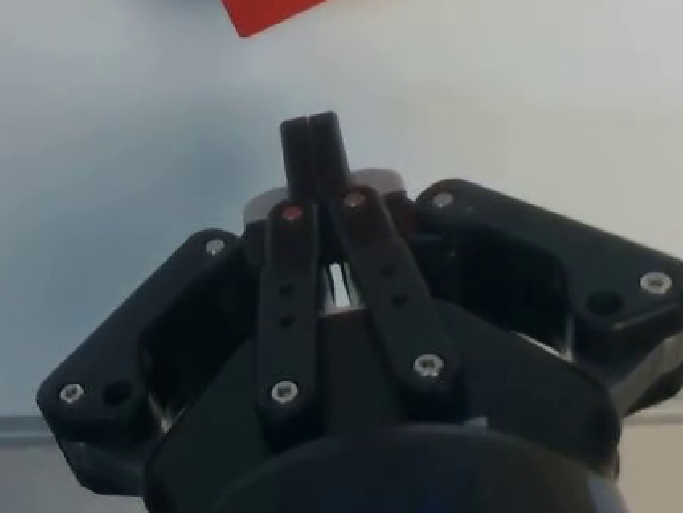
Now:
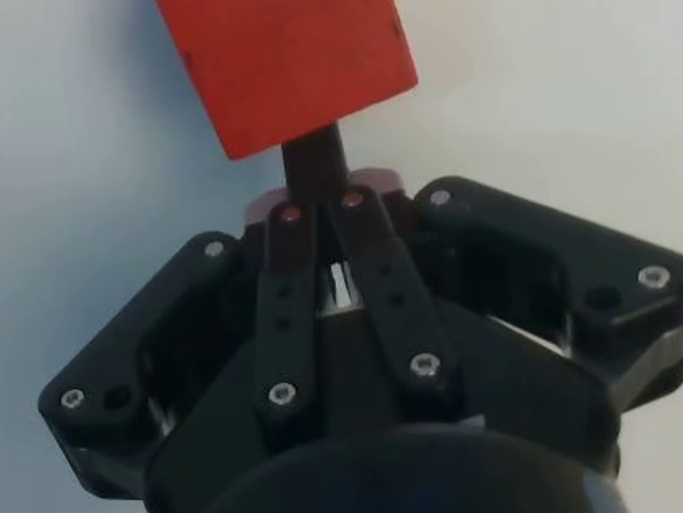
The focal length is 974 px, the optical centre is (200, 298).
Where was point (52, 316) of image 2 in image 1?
[48, 181]
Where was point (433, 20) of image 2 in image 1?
out of view
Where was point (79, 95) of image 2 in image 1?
out of view
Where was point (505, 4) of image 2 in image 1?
out of view
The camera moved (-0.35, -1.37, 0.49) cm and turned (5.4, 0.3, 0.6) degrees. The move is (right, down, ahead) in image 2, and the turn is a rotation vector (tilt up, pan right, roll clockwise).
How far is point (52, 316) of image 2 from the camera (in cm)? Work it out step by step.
In image 1: (48, 181)
Lens distortion: small
Without the rotation = (48, 181) rotated by (-5.4, -0.3, -0.6) degrees = (43, 275)
Shift in y = 275 - 316 = -41 px
Pixels from centre = 275 - 298 = -23 px
Depth = (focal length * move down - pixels from centre * move ahead) / shift = (974 * (-1.37) - (-23) * 0.49) / (-41) = (-1334.38 - (-11.27)) / (-41) = -1323.11 / (-41) = 32.3 cm
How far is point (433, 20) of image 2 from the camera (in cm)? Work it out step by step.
In image 1: out of view, so can't triangulate
Depth by eye ≈ 27.7 cm
